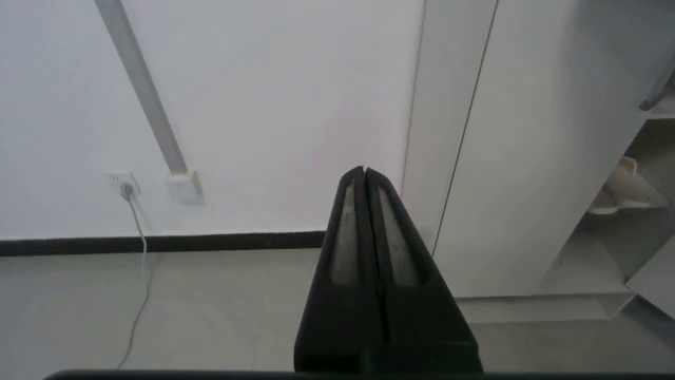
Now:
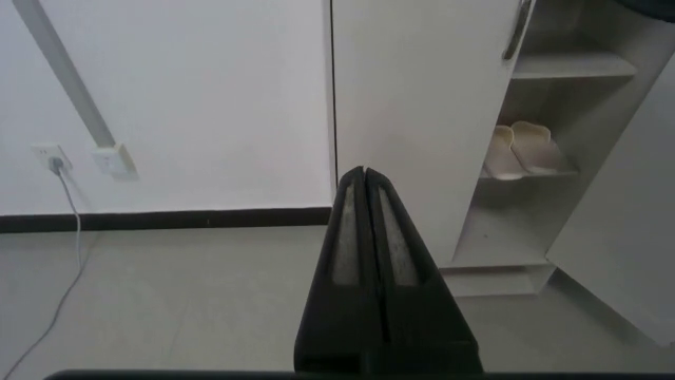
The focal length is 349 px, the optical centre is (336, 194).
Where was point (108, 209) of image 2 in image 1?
[171, 232]
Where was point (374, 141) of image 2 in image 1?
[494, 188]
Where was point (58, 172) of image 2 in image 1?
[128, 198]
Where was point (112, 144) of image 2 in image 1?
[184, 171]
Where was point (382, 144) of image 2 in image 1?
[501, 190]
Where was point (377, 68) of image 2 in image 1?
[517, 123]
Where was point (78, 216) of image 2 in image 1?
[144, 239]
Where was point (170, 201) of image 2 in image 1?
[235, 224]
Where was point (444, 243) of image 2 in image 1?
[533, 275]
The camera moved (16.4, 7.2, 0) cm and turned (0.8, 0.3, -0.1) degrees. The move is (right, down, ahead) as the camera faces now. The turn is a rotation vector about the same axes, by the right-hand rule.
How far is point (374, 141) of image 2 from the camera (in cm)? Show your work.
In image 1: (494, 188)
Lens distortion: small
With the camera's turn undone = (494, 188) rotated by (-0.8, -0.3, 0.1) degrees = (492, 193)
Parallax in x = 492 − 374 = 118 px
Pixels from centre = 492 − 336 = 156 px
Depth = (focal length × move right − pixels from centre × move ahead) ÷ parallax = (349 × 16.4 − 156 × 0) ÷ 118 = (5723.6 − 0) ÷ 118 = 5723.6 ÷ 118 = 48.5 cm
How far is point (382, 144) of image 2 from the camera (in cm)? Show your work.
In image 1: (501, 190)
Lens distortion: small
With the camera's turn undone = (501, 190) rotated by (-0.8, -0.3, 0.1) degrees = (499, 195)
Parallax in x = 499 − 382 = 117 px
Pixels from centre = 499 − 336 = 163 px
Depth = (focal length × move right − pixels from centre × move ahead) ÷ parallax = (349 × 16.4 − 163 × 0) ÷ 117 = (5723.6 − 0) ÷ 117 = 5723.6 ÷ 117 = 48.9 cm
